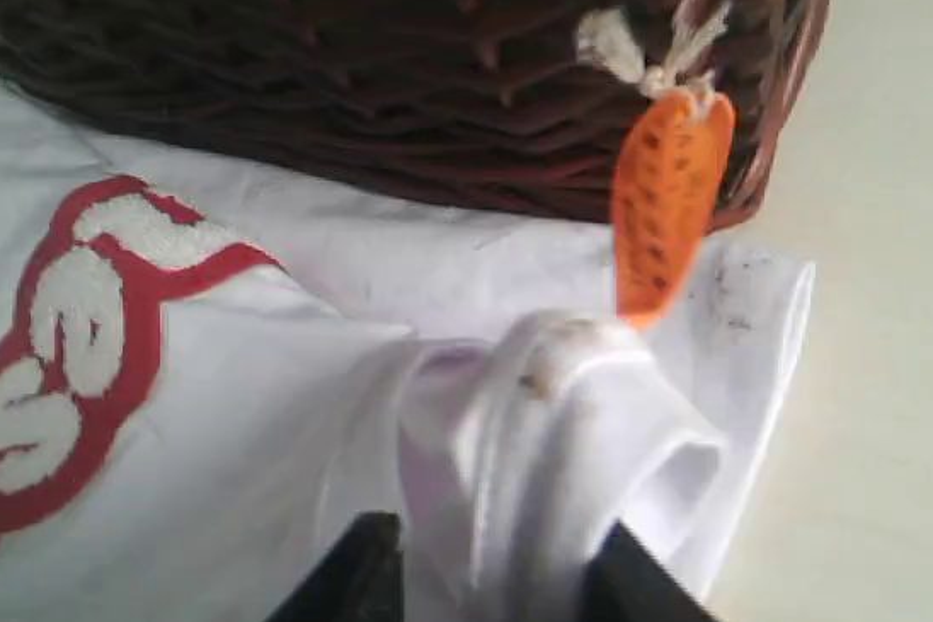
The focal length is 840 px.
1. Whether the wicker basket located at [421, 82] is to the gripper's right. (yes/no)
No
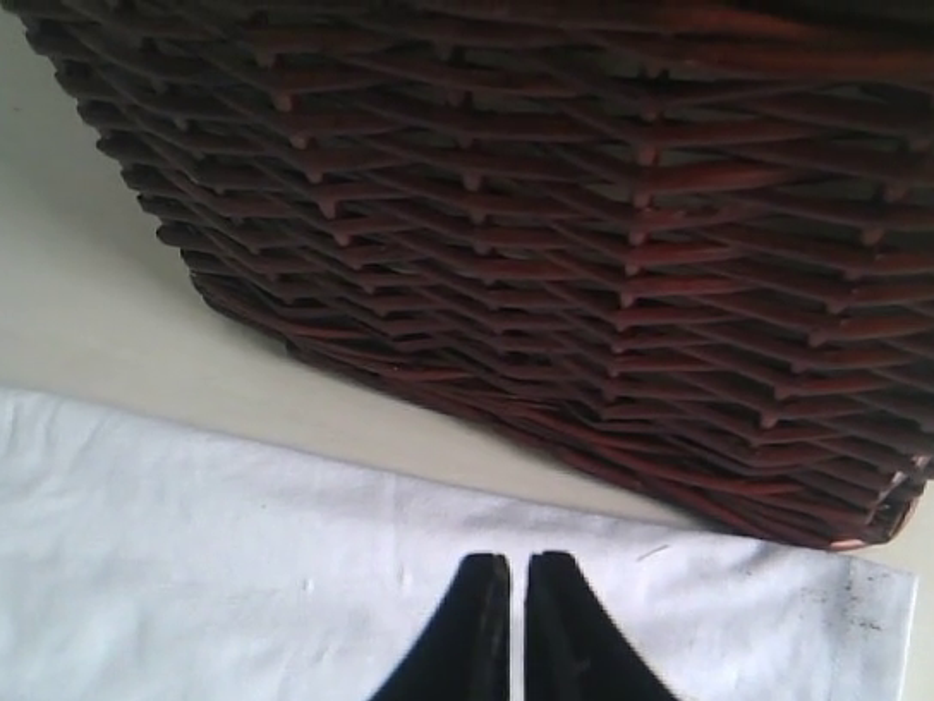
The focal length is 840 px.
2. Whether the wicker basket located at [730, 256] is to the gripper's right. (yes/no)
Yes
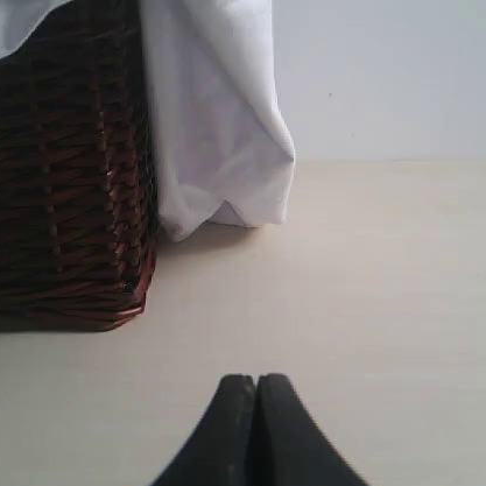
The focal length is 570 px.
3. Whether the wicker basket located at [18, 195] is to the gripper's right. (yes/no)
No
